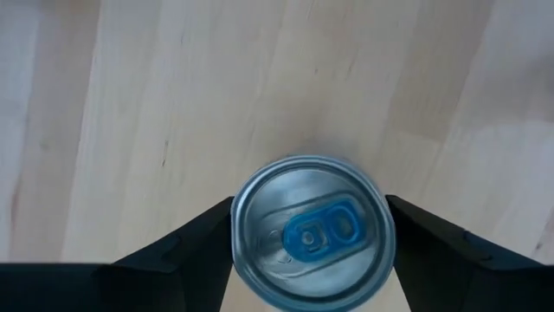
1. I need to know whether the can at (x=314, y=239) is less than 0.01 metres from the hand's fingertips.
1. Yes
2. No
2. No
